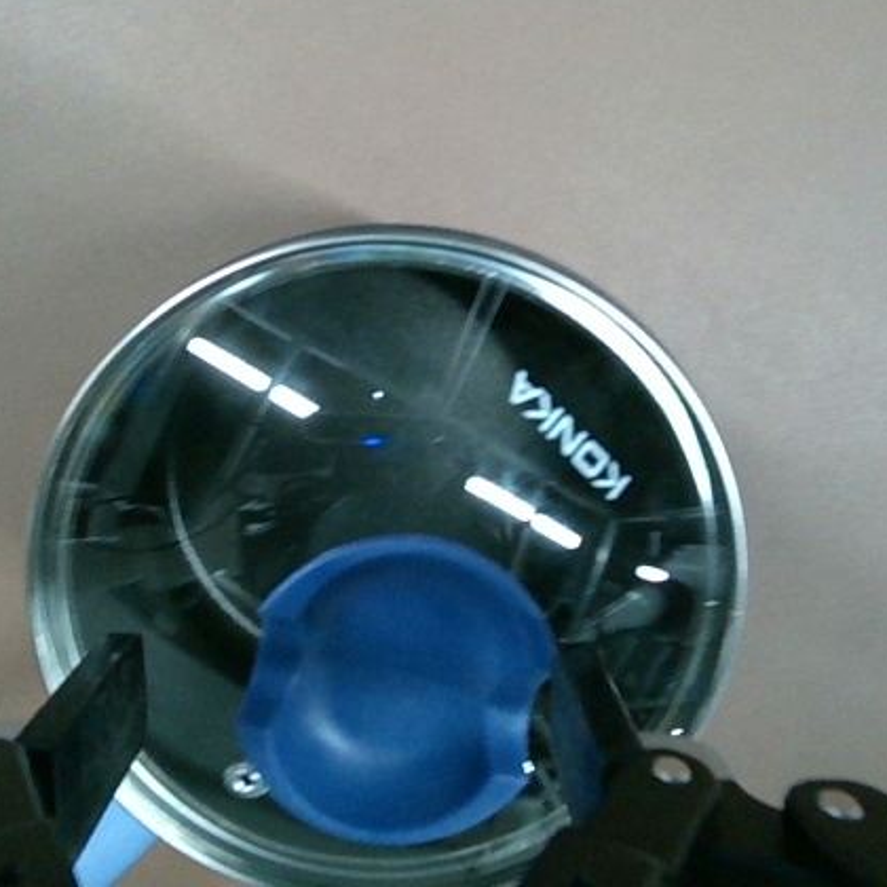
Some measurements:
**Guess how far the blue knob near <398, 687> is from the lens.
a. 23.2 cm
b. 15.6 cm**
b

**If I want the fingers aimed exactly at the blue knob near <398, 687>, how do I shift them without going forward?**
right 1.0 cm, then up 0.6 cm

